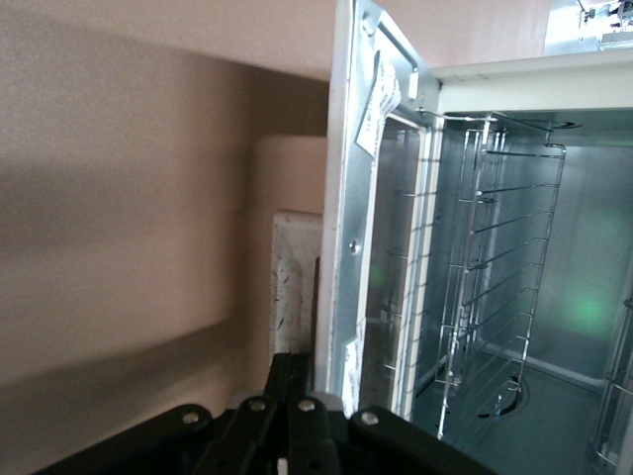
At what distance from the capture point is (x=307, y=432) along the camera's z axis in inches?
3.63

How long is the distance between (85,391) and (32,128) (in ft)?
0.34

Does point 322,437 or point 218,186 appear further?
point 218,186

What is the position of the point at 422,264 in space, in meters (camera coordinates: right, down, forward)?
(0.076, 0.020, 0.284)

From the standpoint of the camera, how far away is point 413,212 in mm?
265

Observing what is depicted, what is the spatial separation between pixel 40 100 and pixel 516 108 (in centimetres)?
23.5

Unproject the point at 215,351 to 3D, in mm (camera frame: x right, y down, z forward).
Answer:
(-57, 61, 204)

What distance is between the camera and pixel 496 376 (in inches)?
17.36

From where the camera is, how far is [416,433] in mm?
95

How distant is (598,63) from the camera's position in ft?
0.64

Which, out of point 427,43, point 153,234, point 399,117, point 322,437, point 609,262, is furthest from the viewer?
point 609,262

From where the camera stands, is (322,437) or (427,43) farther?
(427,43)

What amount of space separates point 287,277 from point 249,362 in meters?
0.10

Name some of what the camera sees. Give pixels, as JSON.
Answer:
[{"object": "wire rack", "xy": [485, 287]}]

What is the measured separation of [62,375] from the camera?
0.488 ft

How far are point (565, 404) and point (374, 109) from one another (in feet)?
1.42

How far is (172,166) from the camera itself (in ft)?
0.55

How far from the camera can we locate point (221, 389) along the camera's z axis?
0.697ft
